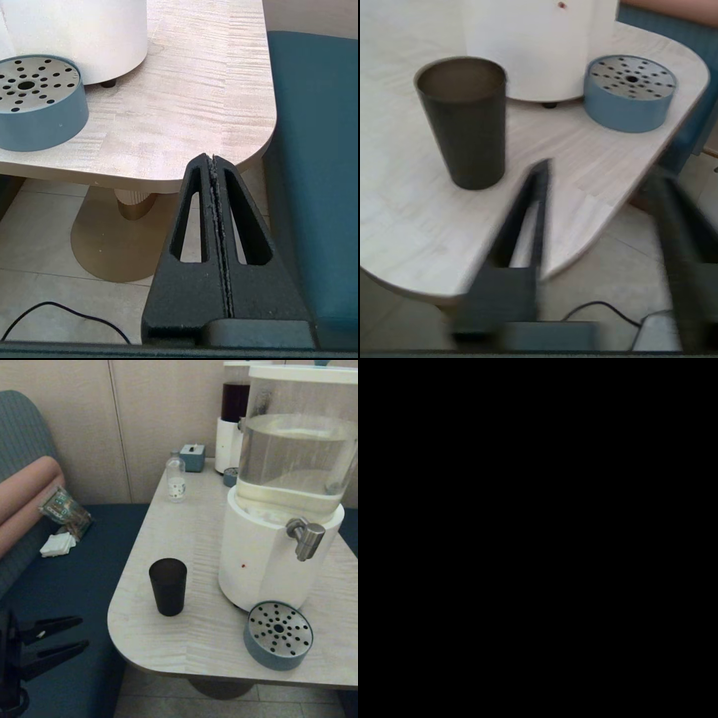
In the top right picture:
* **measured depth of the cup @ 463,122:** 28.2cm
* **the cup @ 463,122 width estimate:** 7.2cm
* **the cup @ 463,122 overall length:** 13.2cm
